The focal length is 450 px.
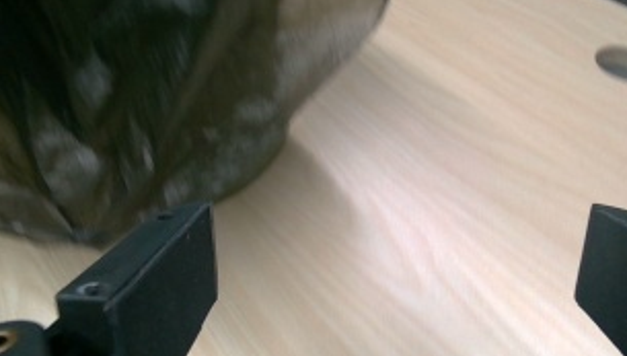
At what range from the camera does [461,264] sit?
24.9 cm

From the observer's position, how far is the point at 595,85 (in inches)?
13.26

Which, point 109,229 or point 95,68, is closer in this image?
point 95,68

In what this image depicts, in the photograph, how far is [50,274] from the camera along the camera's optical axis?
0.873 feet

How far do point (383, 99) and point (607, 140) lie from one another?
163 mm

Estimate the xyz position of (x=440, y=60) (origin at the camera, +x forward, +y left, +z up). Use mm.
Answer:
(370, -108, 98)

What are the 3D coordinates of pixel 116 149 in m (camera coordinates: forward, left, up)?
(0.210, 0.088, 0.013)

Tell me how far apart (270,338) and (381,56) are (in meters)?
0.249

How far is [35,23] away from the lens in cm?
16.3

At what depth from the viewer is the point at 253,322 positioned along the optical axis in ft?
0.781

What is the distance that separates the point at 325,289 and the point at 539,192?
0.151m

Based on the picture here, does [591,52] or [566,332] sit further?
[591,52]

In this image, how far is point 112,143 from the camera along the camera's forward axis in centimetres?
20.7

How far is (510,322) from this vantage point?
0.738 feet

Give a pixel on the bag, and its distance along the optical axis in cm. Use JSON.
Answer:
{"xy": [112, 77], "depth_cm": 18.7}

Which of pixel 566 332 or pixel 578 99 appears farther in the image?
pixel 578 99

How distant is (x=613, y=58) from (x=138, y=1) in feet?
1.212

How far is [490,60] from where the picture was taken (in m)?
0.366
